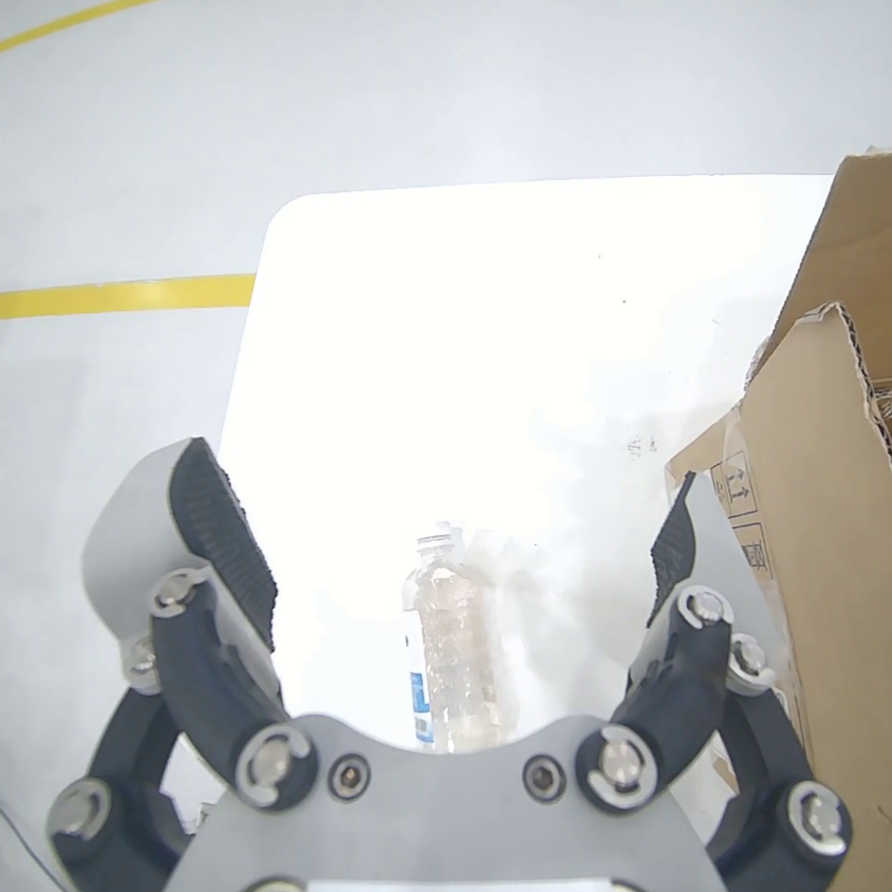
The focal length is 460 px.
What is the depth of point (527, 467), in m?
0.405
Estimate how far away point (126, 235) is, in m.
1.370
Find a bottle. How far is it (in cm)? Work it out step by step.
Location: (444, 589)
Opposite edges: (422, 643), (489, 632)
Size in the image = √((489 - 422)² + (643 - 632)²) = 68 px
Real size ≈ 5.7 cm
Depth = focal length × real size / size in the image = 460 × 5.7 / 68 = 38.6 cm
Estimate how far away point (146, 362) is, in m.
1.250
